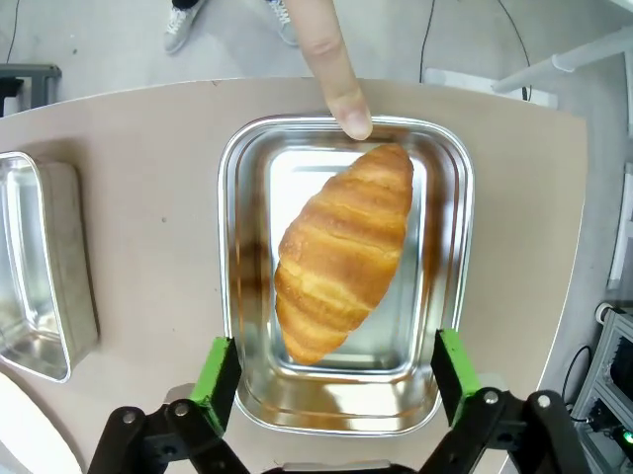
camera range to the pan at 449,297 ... 18 centimeters
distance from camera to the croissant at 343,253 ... 18 centimeters
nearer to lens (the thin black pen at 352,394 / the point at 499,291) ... Thin black pen not visible
